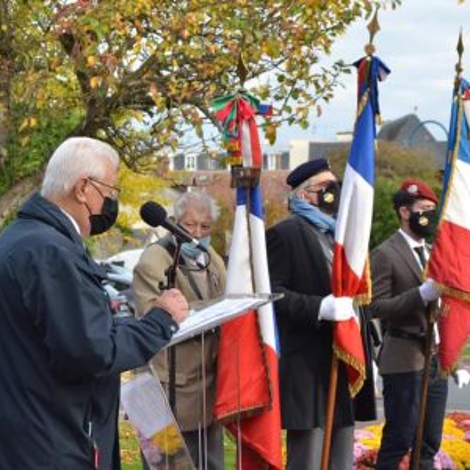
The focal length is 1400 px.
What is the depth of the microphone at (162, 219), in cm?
543.4
